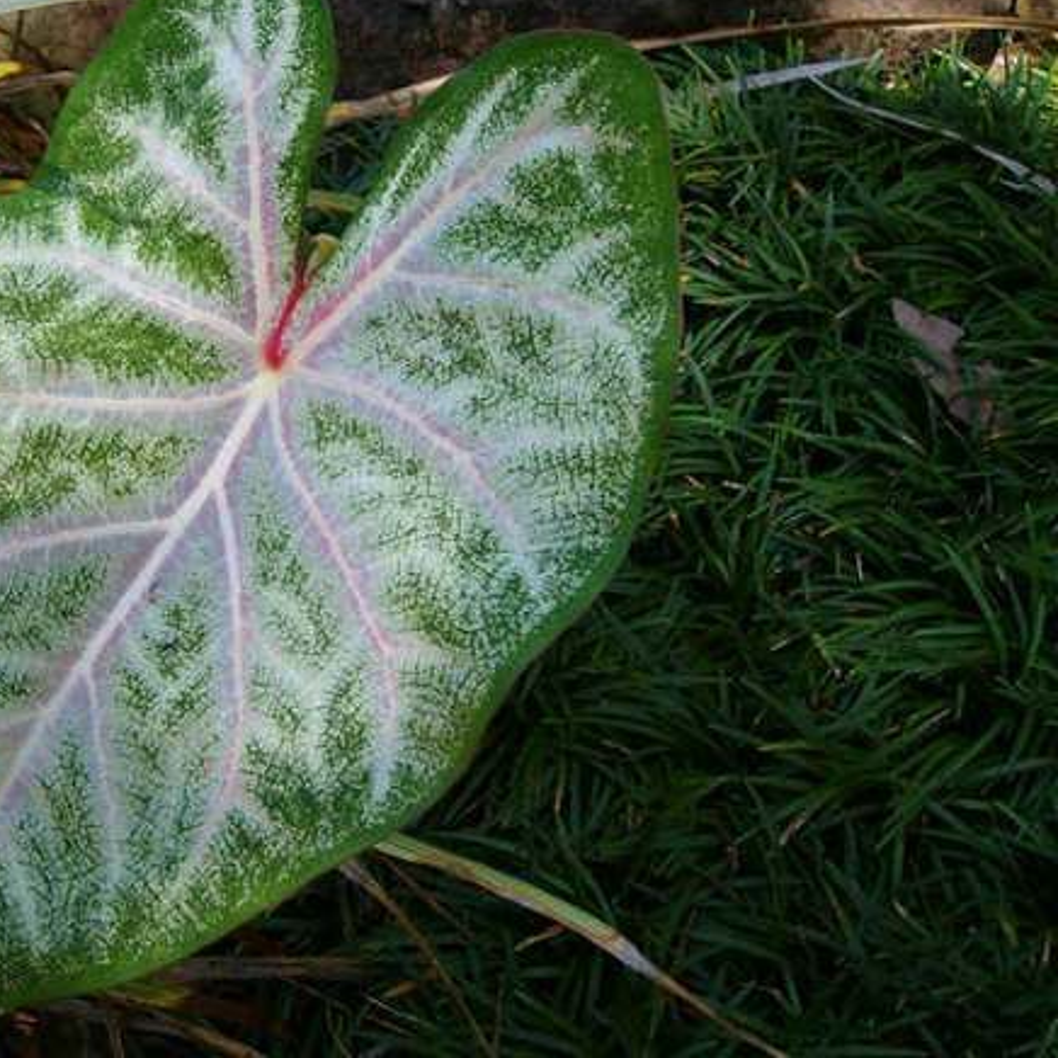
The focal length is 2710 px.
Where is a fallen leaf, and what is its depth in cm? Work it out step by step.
Position in the image: (947, 365)
Opposite edges: (901, 299), (991, 425)
Size in pixels = √((991 − 901)² + (425 − 299)²) = 155 px
Actual size ≈ 4.6 cm
Distance from the camera = focal length × actual size ÷ size in pixels = 2710 × 4.6 ÷ 155 = 80.4 cm
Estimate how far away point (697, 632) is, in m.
0.775
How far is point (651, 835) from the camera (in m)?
0.735
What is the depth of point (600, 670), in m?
0.760
